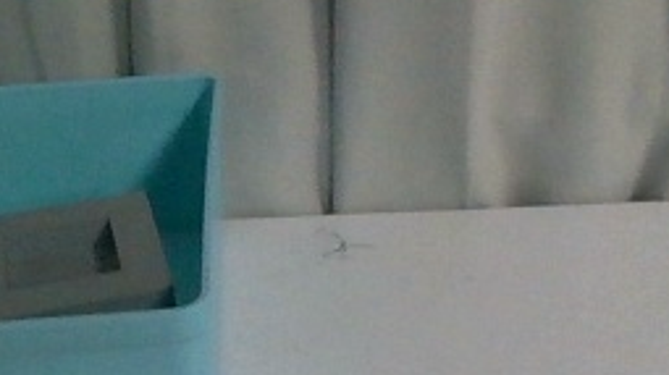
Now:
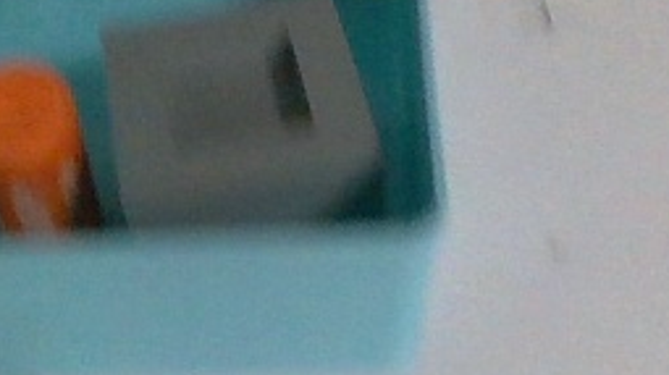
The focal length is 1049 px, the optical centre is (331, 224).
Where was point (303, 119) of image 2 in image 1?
[113, 268]
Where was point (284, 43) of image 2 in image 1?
[106, 229]
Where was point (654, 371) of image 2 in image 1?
out of view
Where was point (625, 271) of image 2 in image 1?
out of view
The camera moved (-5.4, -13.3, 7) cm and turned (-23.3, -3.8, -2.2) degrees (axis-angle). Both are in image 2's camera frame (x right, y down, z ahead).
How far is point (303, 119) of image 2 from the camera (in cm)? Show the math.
Same point in image 1: (113, 268)
Lens distortion: small
Corrected for the turn = (113, 268) rotated by (23.3, 3.8, 2.2) degrees = (180, -182)
Disparity in y = -182 - 119 = -301 px
Pixels from centre = -182 - 224 = -406 px
Depth = (focal length × move down - pixels from centre × move ahead) / disparity = (1049 × (-13.3) - (-406) × 7) / (-301) = (-13951.7 - (-2842)) / (-301) = -11109.7 / (-301) = 36.9 cm
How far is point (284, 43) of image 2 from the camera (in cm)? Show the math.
Same point in image 1: (106, 229)
Lens distortion: small
Corrected for the turn = (106, 229) rotated by (23.3, 3.8, 2.2) degrees = (171, -227)
Disparity in y = -227 - 43 = -270 px
Pixels from centre = -227 - 224 = -451 px
Depth = (focal length × move down - pixels from centre × move ahead) / disparity = (1049 × (-13.3) - (-451) × 7) / (-270) = (-13951.7 - (-3157)) / (-270) = -10794.7 / (-270) = 40.0 cm
